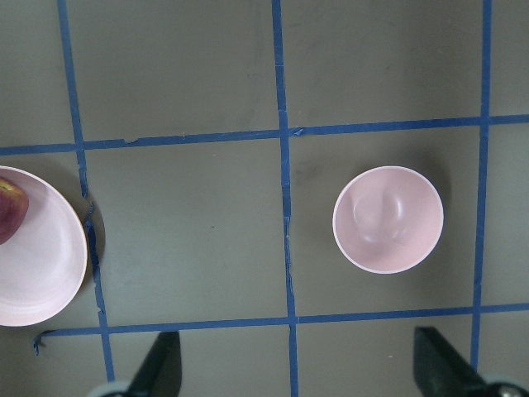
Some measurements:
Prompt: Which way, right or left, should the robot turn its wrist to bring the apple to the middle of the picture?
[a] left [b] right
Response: a

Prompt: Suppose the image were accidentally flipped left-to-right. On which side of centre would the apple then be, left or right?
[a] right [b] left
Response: a

